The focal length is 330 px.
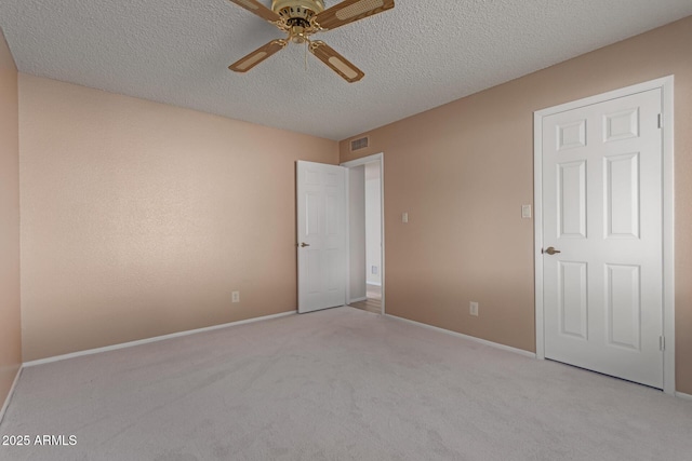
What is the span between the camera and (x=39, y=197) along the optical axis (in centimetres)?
279

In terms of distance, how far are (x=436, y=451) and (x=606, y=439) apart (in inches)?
36.2

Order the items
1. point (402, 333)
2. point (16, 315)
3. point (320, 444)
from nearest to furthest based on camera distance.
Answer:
1. point (320, 444)
2. point (16, 315)
3. point (402, 333)

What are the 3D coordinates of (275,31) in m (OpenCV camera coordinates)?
(-0.48, -1.36, 2.24)

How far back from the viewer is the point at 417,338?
11.1 ft

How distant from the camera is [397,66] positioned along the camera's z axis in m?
2.71

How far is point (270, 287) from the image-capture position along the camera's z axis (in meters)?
4.25

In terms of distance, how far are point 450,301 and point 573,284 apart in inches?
46.1

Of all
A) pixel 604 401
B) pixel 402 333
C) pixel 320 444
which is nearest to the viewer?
pixel 320 444

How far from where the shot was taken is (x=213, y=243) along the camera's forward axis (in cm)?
379

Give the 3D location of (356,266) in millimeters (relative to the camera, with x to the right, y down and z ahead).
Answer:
(164, 569, 5219)

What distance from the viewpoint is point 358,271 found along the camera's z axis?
526 cm

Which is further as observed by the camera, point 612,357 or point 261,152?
point 261,152

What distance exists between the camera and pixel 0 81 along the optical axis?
210 centimetres

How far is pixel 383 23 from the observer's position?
7.02 ft

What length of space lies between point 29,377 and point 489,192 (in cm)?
416

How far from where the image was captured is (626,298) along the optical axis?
2.38m

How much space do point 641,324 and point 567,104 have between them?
175 centimetres

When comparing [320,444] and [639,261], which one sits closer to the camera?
[320,444]

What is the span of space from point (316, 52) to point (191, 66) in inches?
50.2

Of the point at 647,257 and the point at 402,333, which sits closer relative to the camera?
the point at 647,257

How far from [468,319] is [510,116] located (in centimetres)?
201

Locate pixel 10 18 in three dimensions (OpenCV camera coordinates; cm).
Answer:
(-209, -132, 204)
